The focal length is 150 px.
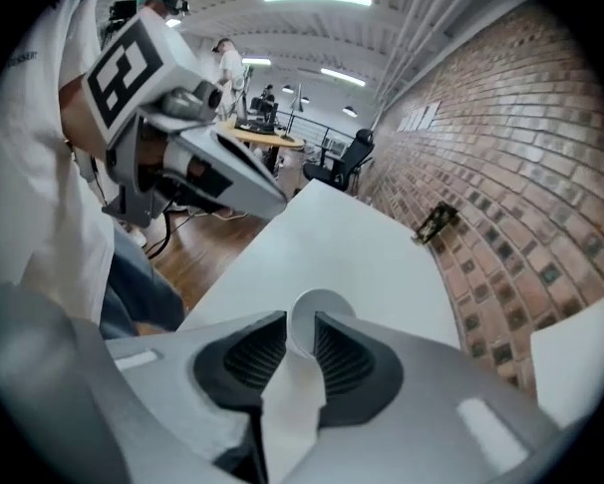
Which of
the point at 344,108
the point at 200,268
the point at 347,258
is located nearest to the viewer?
the point at 347,258

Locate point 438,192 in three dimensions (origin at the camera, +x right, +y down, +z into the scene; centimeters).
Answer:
(73.7, -26.2, 62.4)

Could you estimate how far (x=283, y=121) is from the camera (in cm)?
408.0

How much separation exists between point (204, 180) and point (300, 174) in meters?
3.070

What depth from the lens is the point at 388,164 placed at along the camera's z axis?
1.673 metres

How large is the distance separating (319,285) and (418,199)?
952mm

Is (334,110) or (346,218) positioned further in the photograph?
(334,110)

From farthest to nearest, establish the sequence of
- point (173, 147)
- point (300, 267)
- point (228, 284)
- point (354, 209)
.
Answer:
point (354, 209), point (300, 267), point (228, 284), point (173, 147)

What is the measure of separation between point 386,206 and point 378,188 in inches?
22.83

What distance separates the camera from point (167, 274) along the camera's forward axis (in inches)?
32.63

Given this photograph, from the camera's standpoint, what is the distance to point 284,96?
358.8cm

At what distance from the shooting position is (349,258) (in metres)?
0.358

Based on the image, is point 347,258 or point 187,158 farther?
point 347,258

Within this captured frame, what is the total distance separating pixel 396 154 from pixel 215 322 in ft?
7.097

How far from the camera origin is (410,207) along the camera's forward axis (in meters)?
0.869

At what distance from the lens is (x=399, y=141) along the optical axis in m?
1.518

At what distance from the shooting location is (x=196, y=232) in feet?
3.757

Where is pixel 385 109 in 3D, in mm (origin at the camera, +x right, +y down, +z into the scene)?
(2291, -3589, 2941)

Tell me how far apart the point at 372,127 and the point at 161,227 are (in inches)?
205.60

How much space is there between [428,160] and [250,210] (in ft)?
4.166

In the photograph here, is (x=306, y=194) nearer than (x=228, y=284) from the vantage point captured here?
No

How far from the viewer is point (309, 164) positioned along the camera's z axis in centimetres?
193.0

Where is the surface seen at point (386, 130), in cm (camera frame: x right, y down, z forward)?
(178.2, -232.8, 245.7)
